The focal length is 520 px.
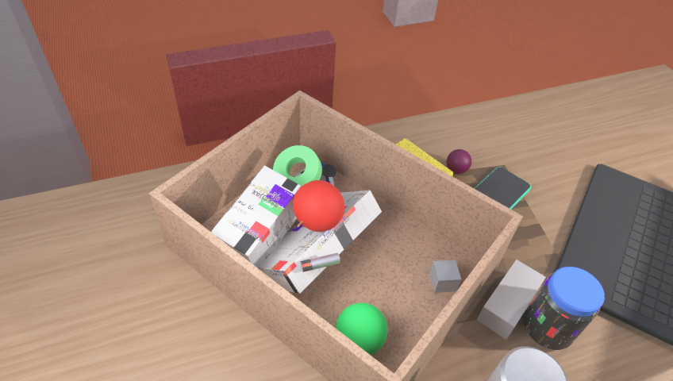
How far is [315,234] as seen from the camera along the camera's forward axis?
2.330 ft

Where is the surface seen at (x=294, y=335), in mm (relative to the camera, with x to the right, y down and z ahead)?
(-53, 179, 645)

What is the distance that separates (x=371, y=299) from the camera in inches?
28.96

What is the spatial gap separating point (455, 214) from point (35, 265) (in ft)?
2.013

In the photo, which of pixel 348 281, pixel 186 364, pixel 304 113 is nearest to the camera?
pixel 186 364

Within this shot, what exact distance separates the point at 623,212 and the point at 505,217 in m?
0.286

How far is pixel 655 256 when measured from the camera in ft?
2.624

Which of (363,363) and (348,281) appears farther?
(348,281)

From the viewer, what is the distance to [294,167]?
899mm

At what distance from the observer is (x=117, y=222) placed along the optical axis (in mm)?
808

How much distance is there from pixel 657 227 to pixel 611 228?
7.7 cm

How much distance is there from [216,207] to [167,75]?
1.875 m

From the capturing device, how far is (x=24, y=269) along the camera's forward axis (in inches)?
29.33

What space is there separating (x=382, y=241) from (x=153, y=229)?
13.93 inches

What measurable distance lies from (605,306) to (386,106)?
177.5 cm

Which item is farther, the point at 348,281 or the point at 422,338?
the point at 348,281

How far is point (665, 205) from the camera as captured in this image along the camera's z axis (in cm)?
87.2

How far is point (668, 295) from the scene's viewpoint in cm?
75.4

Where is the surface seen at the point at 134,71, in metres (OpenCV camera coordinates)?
(-0.965, -0.567, 2.493)

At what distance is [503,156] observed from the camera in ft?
3.128

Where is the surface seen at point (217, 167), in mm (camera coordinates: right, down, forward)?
(-174, -34, 766)

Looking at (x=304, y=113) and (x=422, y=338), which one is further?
(x=304, y=113)

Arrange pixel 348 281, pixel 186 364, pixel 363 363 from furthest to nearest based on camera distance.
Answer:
pixel 348 281 > pixel 186 364 > pixel 363 363
